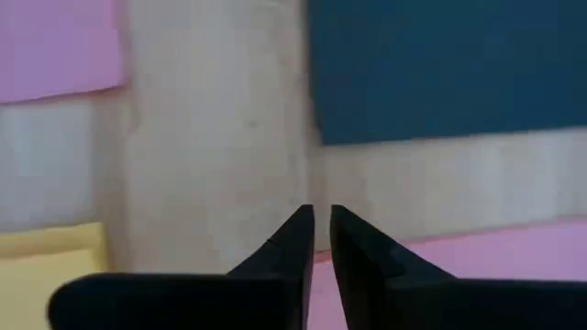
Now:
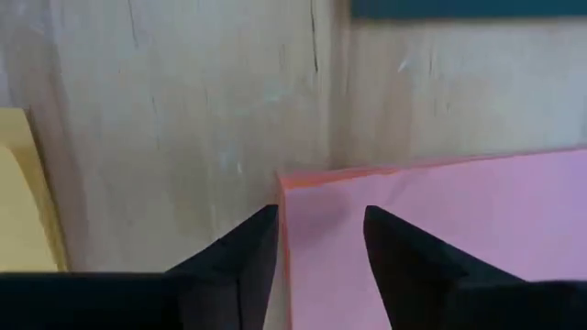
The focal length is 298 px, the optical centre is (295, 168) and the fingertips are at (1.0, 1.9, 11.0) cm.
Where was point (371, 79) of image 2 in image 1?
[336, 187]
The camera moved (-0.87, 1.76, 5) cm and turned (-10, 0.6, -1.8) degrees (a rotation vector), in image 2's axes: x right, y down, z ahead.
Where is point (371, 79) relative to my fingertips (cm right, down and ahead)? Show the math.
Match in image 1: (336, 187)
Lens distortion: small
Corrected for the turn = (336, 187) rotated by (10, -0.6, 1.8) degrees = (333, 136)
Parallax in y = 136 − 79 = 57 px
Pixels from centre = 136 − 168 = -32 px
Depth = (focal length × move down − pixels from centre × move ahead) ÷ parallax = (298 × 1.76 − (-32) × 5) ÷ 57 = (524.48 − (-160)) ÷ 57 = 684.48 ÷ 57 = 12.0 cm
Right of the camera = (x − centre x) × depth ÷ focal length = (371 − 295) × 12.0 ÷ 298 = 3.1 cm
Down from the camera = (y − centre y) × depth ÷ focal length = (79 − 168) × 12.0 ÷ 298 = -3.6 cm
Offset = (right, down, depth) − fingertips = (3.1, -3.6, 12.0) − (1.0, 1.9, 11.0) = (2.1, -5.5, 1.0) cm
If I closed now, would that point be between the fingertips? no
